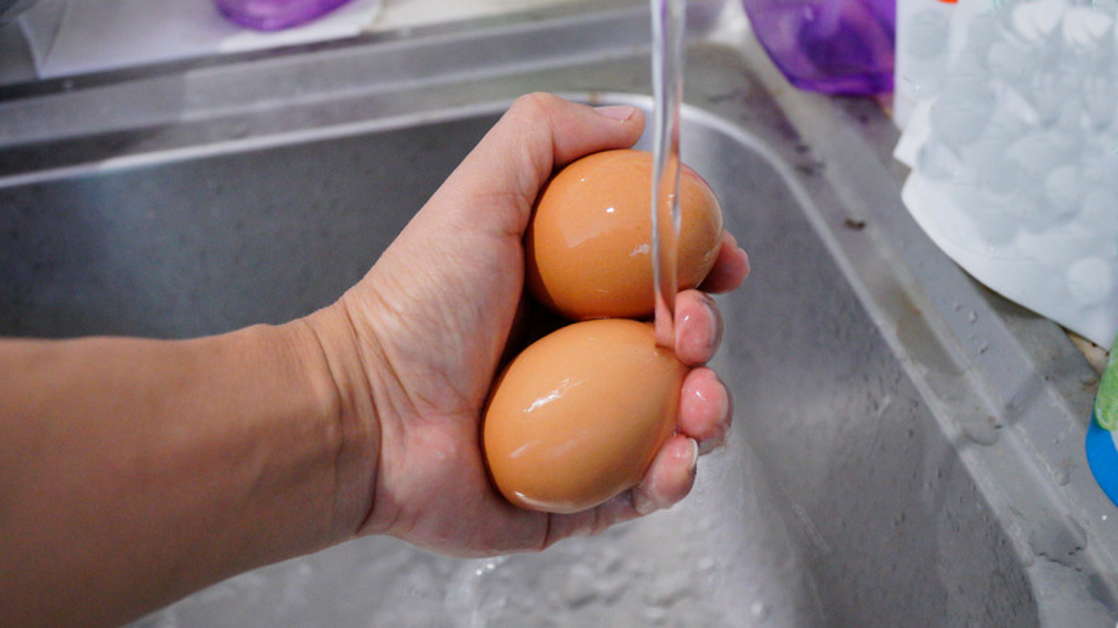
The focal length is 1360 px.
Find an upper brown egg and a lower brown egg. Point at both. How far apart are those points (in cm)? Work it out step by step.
Upper brown egg: pixel (612, 237), depth ≈ 34.1 cm
Lower brown egg: pixel (581, 415), depth ≈ 32.7 cm
Offset in the image plane ≈ 4.4 cm
Depth offset = 34.1 - 32.7 = 1.4 cm
Distance = √(offset in the image plane² + depth offset²) = √(4.4² + 1.4²) = 4.6 cm
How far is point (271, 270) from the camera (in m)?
0.46
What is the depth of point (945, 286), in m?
0.38
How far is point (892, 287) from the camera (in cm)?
39.1
